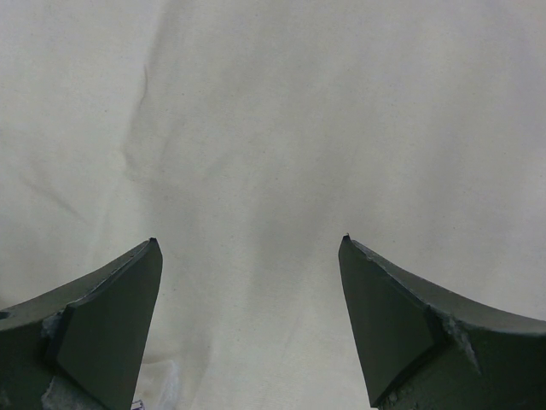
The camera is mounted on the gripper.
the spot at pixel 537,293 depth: 0.252 meters
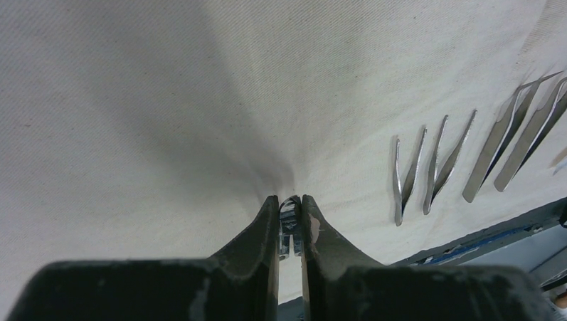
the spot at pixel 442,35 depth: 0.113 meters
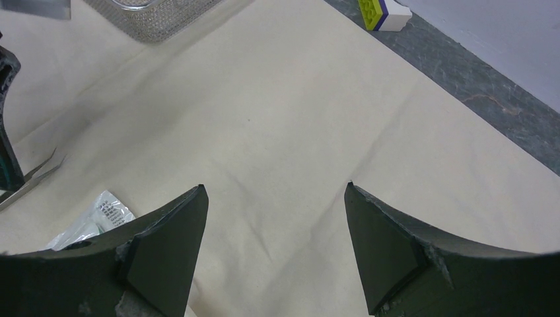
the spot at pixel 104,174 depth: 0.292 meters
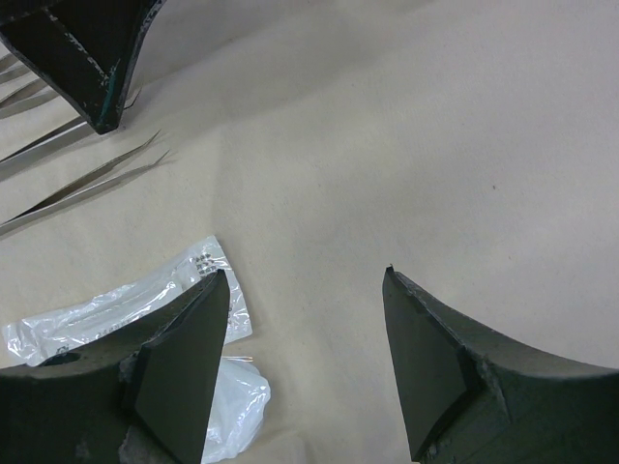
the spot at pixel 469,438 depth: 0.071 meters
